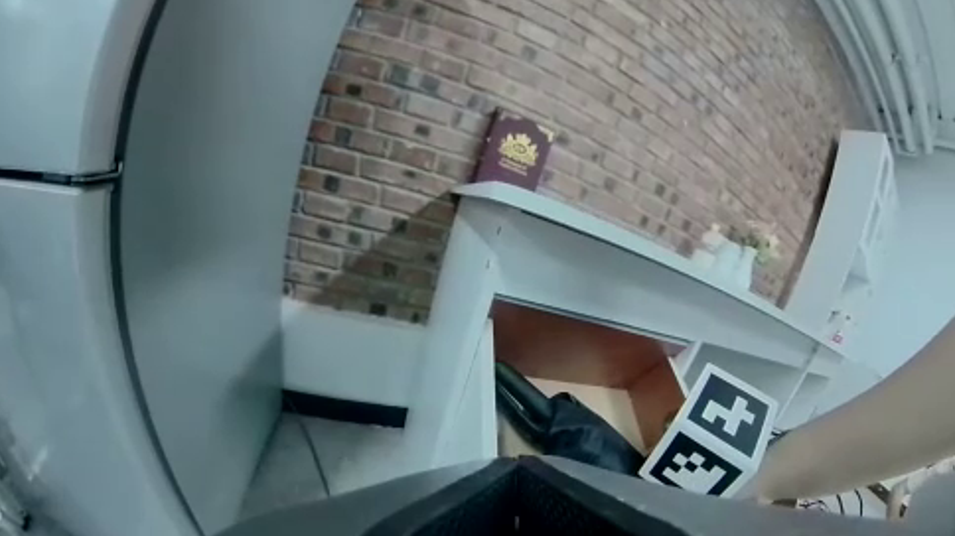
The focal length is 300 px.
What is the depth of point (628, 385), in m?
0.46
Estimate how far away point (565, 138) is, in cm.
75.5
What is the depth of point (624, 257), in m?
0.29
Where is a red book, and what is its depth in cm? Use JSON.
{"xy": [515, 154], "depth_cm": 68.8}
